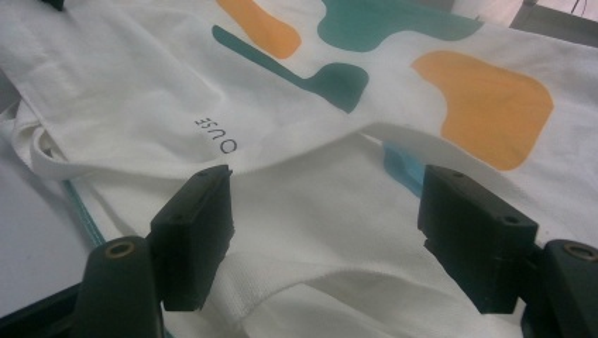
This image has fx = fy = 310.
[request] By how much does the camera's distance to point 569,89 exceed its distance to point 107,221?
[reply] Depth difference is 78 mm.
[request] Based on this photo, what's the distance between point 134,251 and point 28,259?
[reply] approx 136 mm
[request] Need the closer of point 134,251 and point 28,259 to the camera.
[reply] Point 134,251 is in front.
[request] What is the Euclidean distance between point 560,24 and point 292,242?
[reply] ~1694 mm
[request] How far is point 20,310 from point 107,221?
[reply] I get 51 mm.
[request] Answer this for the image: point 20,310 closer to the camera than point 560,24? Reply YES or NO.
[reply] YES
